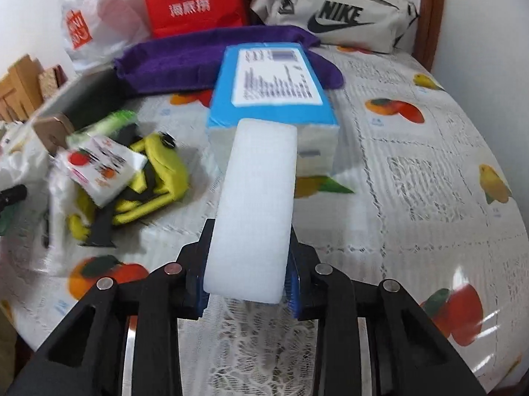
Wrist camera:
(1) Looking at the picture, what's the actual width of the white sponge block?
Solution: 2.9 centimeters
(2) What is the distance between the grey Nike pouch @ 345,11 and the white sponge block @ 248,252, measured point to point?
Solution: 46.7 centimeters
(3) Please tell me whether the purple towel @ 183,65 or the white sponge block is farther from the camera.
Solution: the purple towel
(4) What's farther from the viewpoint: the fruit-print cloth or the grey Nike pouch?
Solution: the grey Nike pouch
